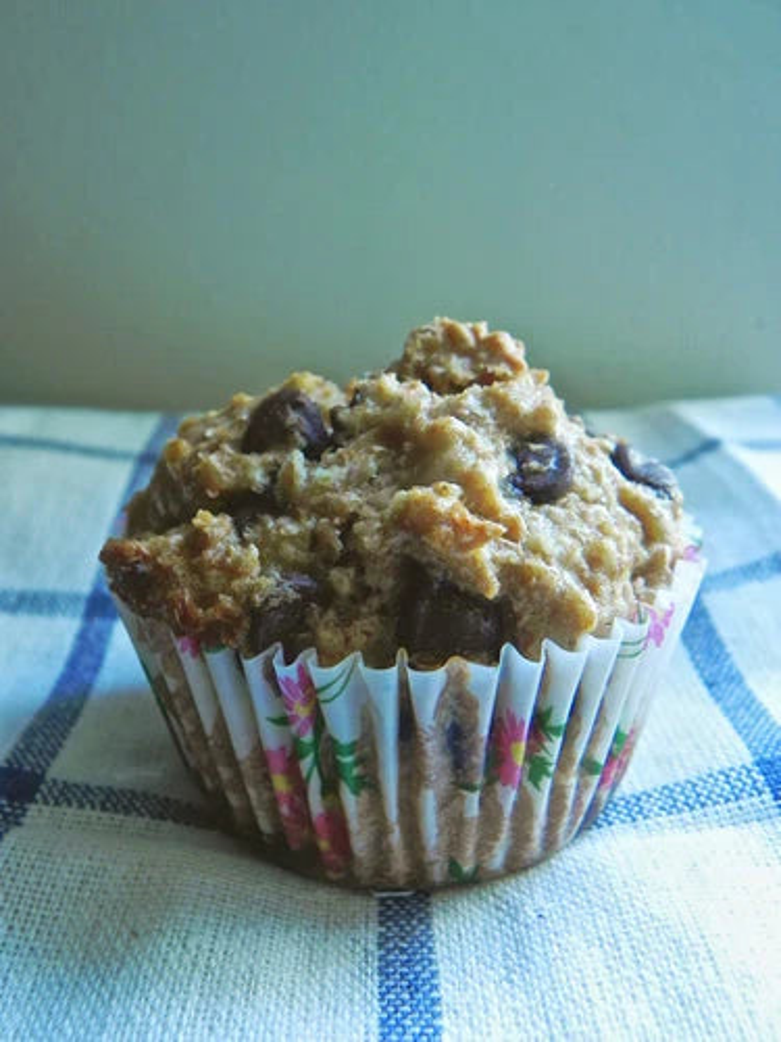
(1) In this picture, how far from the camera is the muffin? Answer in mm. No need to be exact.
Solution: 187
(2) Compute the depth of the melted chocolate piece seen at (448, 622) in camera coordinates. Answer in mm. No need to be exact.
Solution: 183
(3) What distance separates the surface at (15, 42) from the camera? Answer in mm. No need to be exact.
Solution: 278
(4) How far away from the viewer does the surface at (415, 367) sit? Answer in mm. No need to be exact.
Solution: 210
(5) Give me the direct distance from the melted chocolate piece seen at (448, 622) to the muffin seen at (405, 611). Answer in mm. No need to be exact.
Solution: 6
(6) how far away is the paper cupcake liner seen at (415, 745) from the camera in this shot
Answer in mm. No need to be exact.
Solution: 191
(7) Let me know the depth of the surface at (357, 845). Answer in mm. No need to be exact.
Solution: 202
